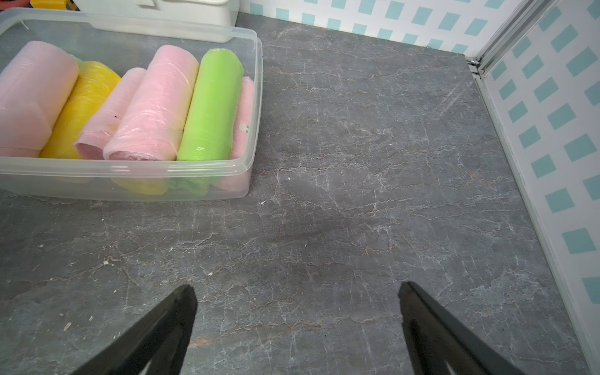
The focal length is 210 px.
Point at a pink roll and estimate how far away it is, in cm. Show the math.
Position in the image: (147, 138)
Opposite edges: (133, 98), (184, 125)
Size in pixels = √((184 − 133)² + (125 − 98)²) = 58 px
Actual size ≈ 5.5 cm
Distance from the camera = focal length × actual size / size in pixels = 210 × 5.5 / 58 = 19.9 cm
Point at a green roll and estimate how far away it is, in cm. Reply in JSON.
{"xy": [207, 139], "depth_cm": 20.5}
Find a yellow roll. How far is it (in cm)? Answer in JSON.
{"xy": [98, 80], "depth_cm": 27.0}
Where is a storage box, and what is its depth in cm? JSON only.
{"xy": [126, 188], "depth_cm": 22.0}
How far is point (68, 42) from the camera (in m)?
0.278
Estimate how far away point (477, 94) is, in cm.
42.3
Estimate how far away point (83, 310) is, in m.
0.206
